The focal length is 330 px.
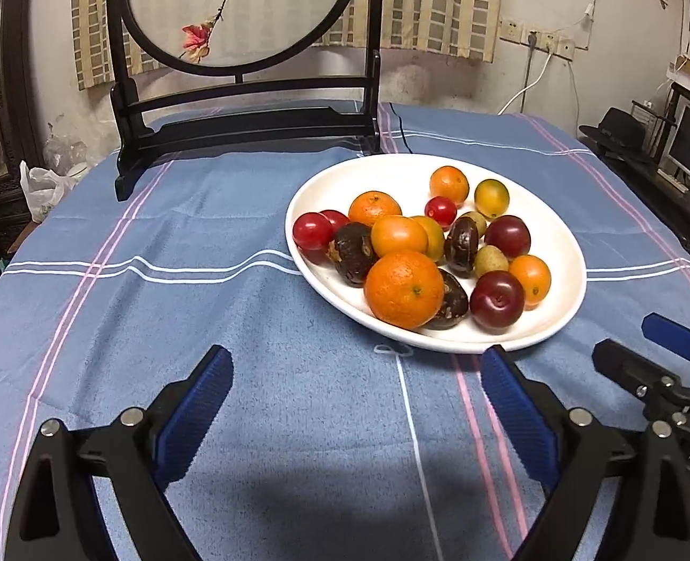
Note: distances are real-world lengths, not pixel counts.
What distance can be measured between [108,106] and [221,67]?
103.2cm

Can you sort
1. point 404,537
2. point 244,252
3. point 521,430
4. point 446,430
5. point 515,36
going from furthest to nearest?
point 515,36 → point 244,252 → point 446,430 → point 404,537 → point 521,430

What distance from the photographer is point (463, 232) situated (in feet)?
0.759

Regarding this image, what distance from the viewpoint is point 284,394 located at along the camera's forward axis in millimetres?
184

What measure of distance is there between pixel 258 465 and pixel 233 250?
0.605ft

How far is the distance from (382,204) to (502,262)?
103 millimetres

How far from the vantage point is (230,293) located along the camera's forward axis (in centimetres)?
23.4

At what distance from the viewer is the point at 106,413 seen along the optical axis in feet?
0.517

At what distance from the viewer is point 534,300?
20.6cm

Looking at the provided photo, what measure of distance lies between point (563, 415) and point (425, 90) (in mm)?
1156

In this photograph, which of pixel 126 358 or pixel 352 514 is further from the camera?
pixel 126 358

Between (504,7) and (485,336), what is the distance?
1179 millimetres

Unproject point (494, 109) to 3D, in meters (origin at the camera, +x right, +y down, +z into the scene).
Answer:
(0.548, -0.623, 0.991)

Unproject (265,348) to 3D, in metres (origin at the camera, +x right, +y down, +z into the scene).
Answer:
(-0.052, 0.044, 0.204)

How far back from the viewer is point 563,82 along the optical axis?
877mm

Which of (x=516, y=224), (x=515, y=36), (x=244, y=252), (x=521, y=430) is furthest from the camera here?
(x=515, y=36)

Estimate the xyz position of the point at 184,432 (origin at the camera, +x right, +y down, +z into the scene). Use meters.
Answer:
(-0.043, 0.041, 0.073)

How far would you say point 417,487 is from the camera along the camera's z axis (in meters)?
0.145

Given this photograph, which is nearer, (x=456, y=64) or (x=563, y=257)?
(x=563, y=257)

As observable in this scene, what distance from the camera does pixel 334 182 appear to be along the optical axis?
308mm

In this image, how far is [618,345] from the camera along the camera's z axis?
0.379ft

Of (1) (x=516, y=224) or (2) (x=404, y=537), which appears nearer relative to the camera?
(2) (x=404, y=537)

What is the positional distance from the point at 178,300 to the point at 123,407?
0.313ft
